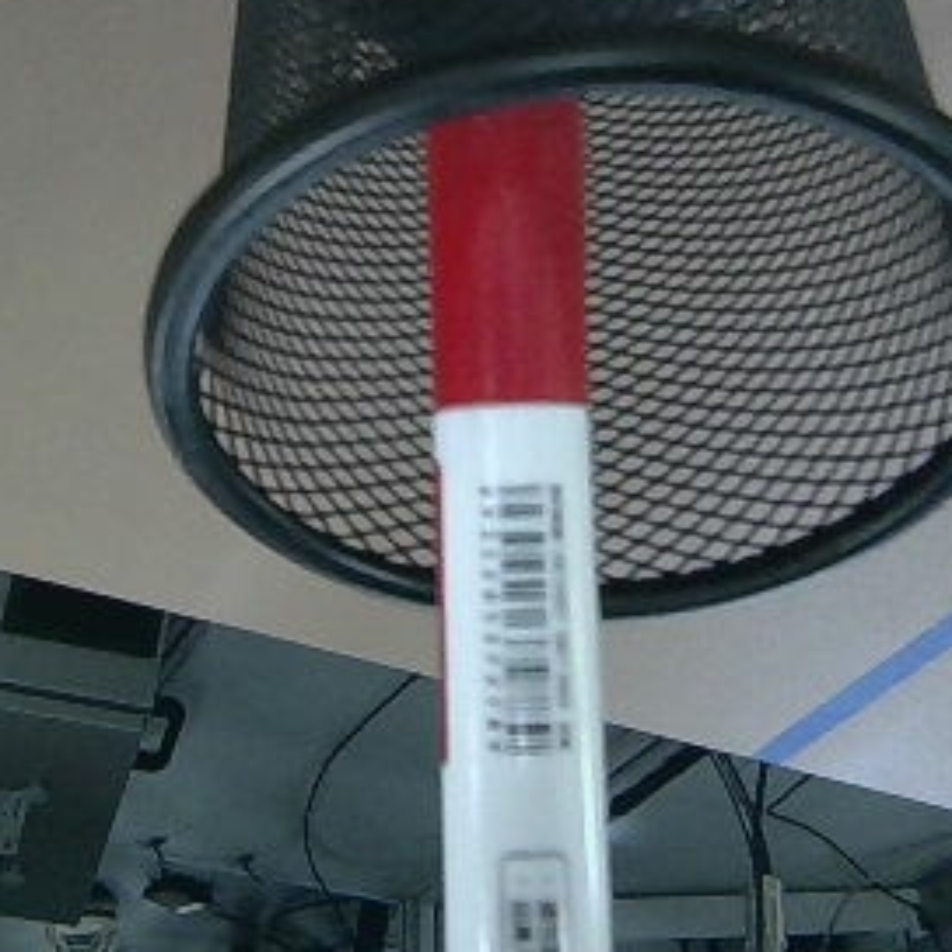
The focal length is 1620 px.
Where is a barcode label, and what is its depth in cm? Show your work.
Pixel: (523, 516)
Opposite edges: (518, 488), (530, 754)
Span in the image = sqrt((530 - 518)^2 + (754 - 488)^2) = 266 px
Physical span ≈ 2.3 cm
Depth = focal length * physical span / span in the image = 1620 * 2.3 / 266 = 14.0 cm
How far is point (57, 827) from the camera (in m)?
1.68
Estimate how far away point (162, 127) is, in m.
0.28
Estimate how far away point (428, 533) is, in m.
0.23
